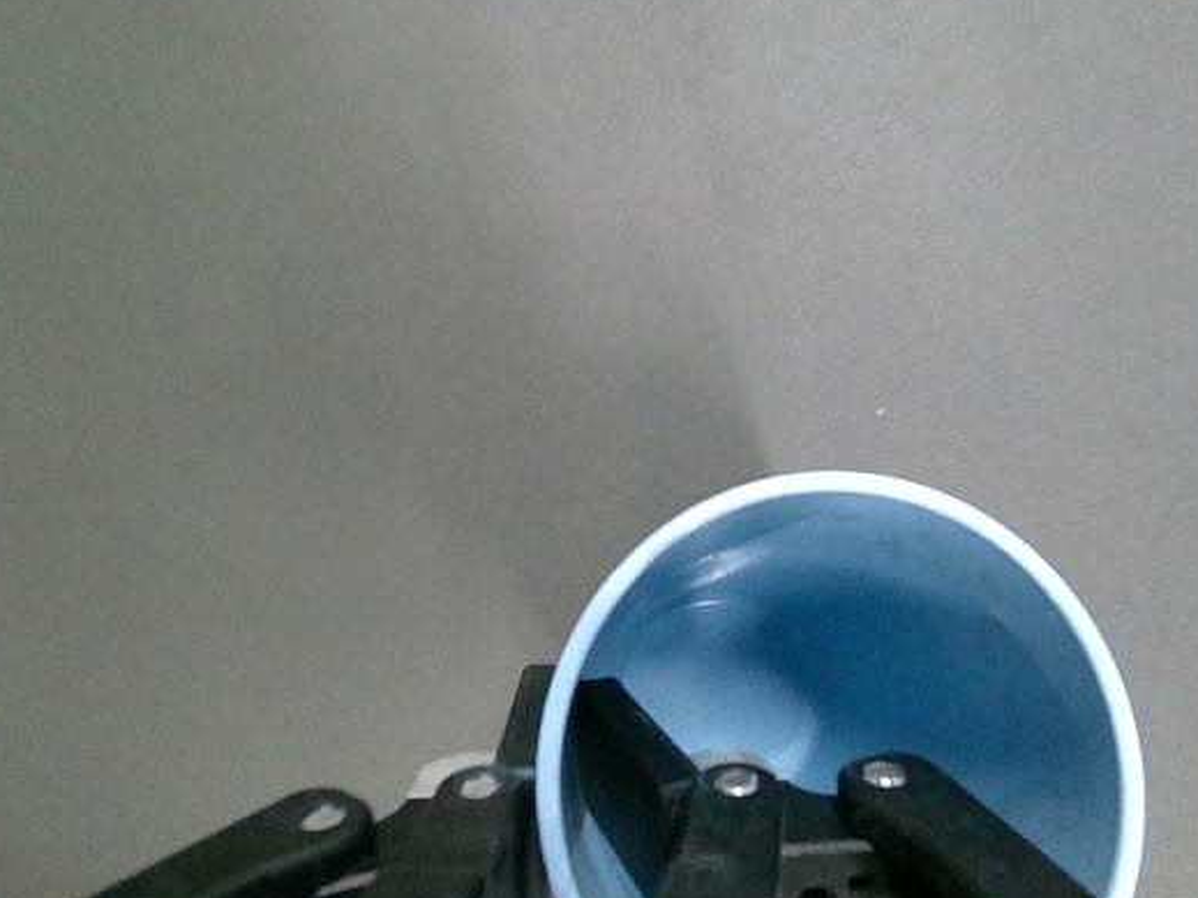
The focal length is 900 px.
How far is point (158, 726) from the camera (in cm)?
24.4
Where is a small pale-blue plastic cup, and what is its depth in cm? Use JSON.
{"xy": [815, 619], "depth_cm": 20.6}
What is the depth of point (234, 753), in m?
0.241
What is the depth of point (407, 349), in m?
0.252
